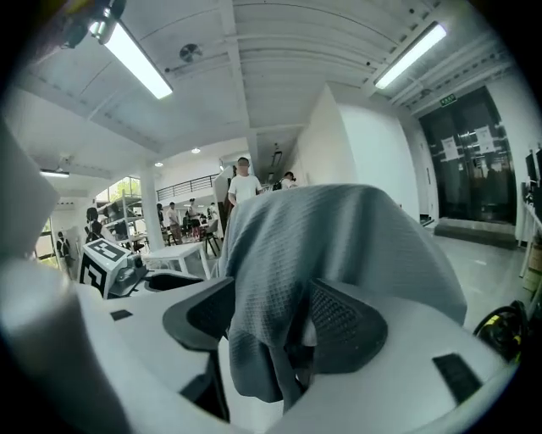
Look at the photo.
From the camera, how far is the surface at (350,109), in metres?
about 1.36m
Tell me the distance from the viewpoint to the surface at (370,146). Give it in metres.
about 1.40m
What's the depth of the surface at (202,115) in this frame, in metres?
about 1.75m
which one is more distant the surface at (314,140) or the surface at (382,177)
the surface at (314,140)
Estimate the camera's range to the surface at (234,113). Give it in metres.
about 1.91m
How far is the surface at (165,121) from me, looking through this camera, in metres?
about 1.54m
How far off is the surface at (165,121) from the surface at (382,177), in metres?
about 3.59m
